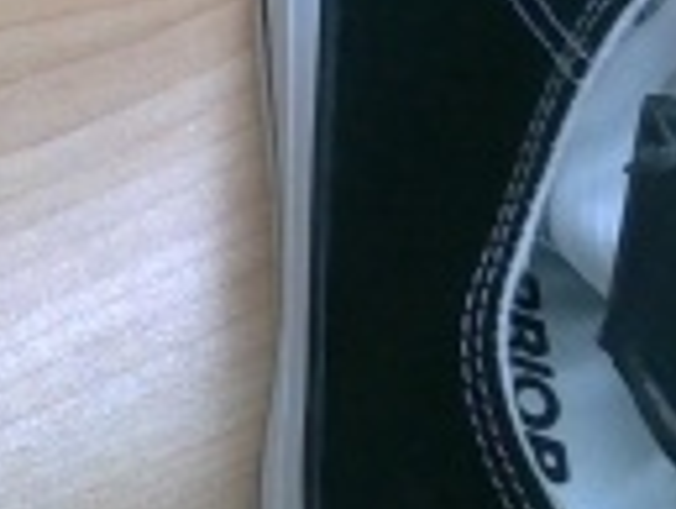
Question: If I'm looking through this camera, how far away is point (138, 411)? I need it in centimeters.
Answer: 18.1 centimeters or so.

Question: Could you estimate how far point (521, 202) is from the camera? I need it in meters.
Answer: 0.177 meters, roughly.

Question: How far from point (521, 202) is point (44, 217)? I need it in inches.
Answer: Approximately 3.1 inches.

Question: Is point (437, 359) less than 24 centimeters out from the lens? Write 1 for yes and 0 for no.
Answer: 1

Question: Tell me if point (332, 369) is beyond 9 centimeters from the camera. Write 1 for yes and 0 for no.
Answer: 1

